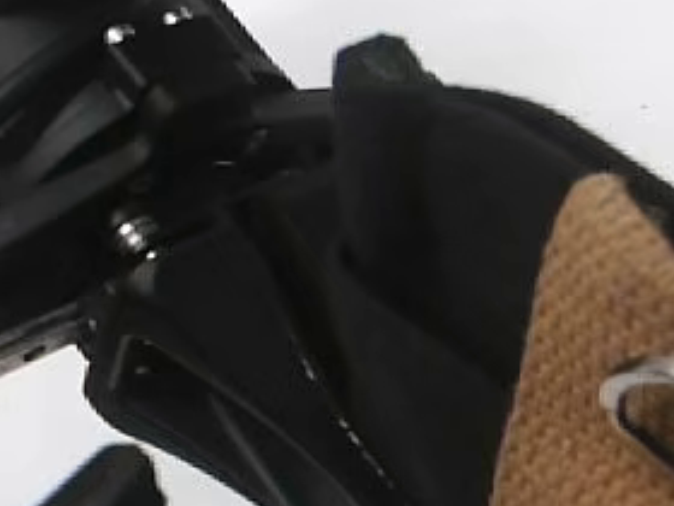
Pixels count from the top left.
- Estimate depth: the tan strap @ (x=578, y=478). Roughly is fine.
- Approximately 151 mm.
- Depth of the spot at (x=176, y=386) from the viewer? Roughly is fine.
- Close to 238 mm.
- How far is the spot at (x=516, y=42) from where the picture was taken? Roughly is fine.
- Looks like 456 mm.
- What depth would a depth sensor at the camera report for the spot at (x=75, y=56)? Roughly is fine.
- Close to 226 mm.
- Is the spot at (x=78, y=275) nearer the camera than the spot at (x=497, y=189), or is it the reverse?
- Closer: the spot at (x=497, y=189)
